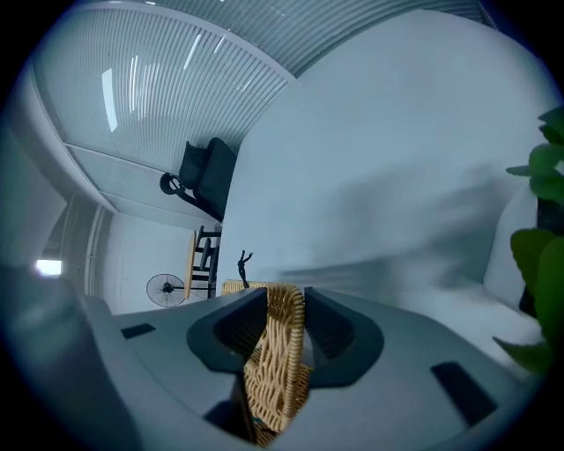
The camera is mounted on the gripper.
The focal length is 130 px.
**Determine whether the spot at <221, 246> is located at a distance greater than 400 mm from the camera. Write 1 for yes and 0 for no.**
1

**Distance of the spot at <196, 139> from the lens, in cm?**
62.3 cm

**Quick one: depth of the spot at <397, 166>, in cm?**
11.1 cm

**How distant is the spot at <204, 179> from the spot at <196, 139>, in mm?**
253 mm

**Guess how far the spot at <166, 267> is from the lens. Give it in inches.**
86.2 in

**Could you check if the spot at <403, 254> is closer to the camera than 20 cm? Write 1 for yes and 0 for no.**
1

